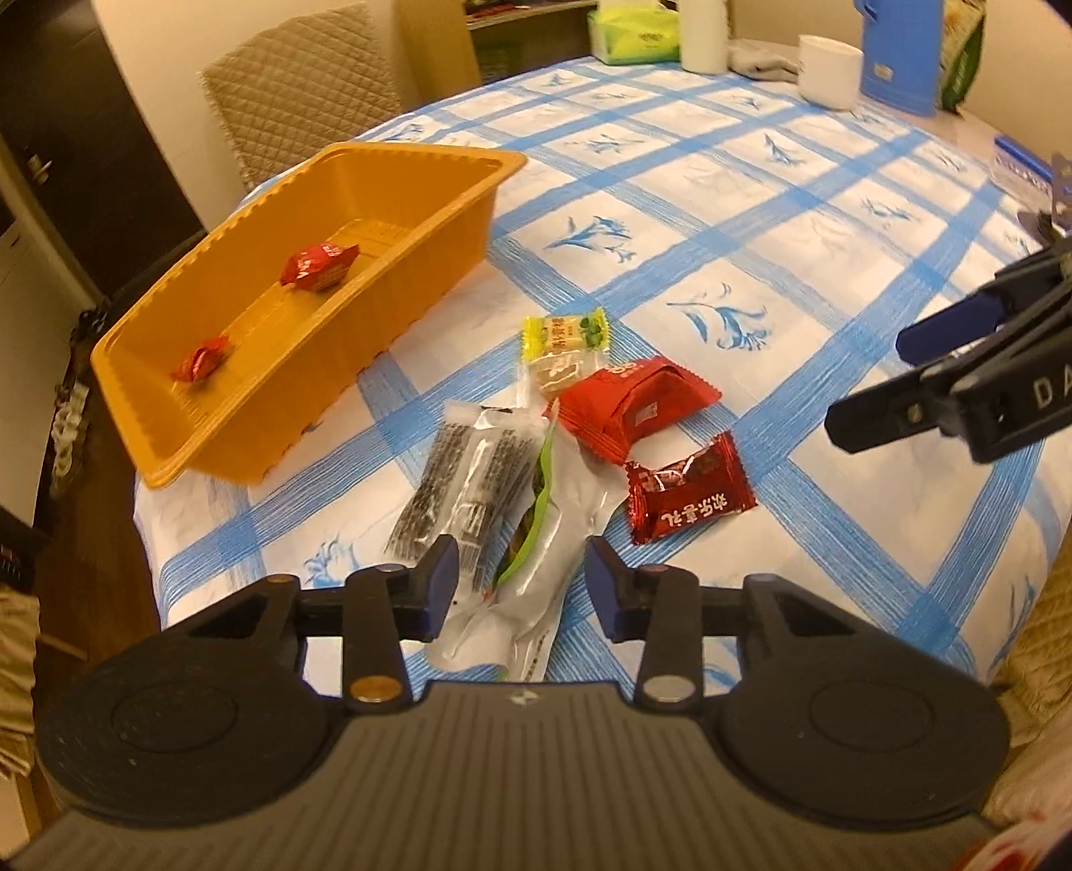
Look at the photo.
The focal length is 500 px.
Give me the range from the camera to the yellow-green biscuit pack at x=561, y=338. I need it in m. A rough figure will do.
Approx. 0.25 metres
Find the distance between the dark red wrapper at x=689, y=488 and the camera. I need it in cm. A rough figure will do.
Approx. 19 centimetres
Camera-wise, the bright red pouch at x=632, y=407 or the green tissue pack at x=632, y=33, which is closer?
The bright red pouch
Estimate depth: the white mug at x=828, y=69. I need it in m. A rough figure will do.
Approx. 0.39 metres
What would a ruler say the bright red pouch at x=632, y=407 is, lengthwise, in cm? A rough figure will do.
Approx. 6 centimetres
